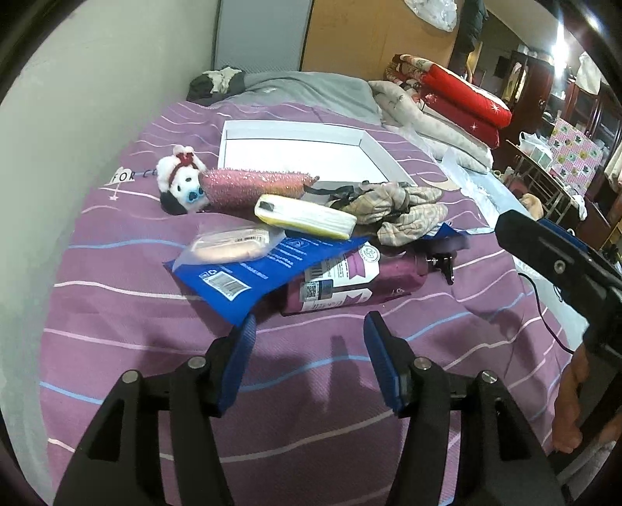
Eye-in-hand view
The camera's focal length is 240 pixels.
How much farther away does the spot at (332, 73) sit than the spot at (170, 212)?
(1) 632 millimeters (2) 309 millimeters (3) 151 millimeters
(1) 632 millimeters
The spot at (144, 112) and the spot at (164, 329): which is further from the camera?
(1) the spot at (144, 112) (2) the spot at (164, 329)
(1) the spot at (144, 112)
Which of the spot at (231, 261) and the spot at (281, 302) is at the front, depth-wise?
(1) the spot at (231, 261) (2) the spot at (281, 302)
(1) the spot at (231, 261)
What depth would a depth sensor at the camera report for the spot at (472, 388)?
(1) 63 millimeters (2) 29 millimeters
(1) 63 millimeters
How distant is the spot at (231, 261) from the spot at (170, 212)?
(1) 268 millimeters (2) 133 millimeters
(2) 133 millimeters
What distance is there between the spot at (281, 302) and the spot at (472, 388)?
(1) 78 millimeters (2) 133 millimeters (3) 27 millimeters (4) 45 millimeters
(2) 133 millimeters
